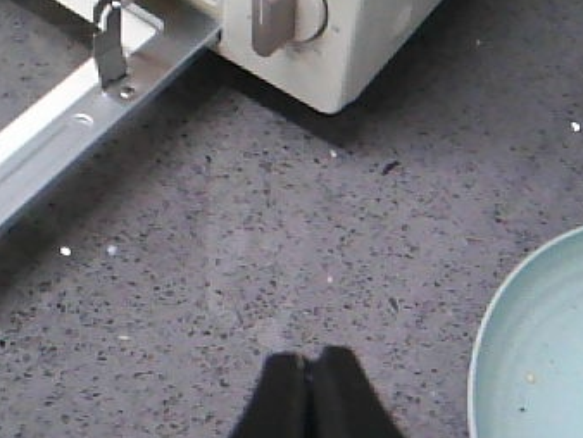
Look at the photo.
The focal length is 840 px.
Q1. What is the distance between the camera and point column 145, row 19, in millimetres?
A1. Approximately 384 mm.

Q2. Measure how much further back point column 261, row 131 is relative to point column 356, row 344. Answer in millimetres.
A2. Approximately 61 mm.

Q3. Estimate the true distance between point column 87, row 137 and point column 397, row 433. Answer in millimetres.
A3. Approximately 279 mm.

Q4. what depth is point column 421, row 431 at
Answer in millimetres.
A4. Approximately 324 mm.

Q5. depth check: point column 206, row 228 beyond point column 397, row 433? Write 1 for yes and 0 for no.
A5. 1

Q6. How far does point column 87, row 137 lie from the point of view of this shot, in millimetres?
A6. Approximately 347 mm.

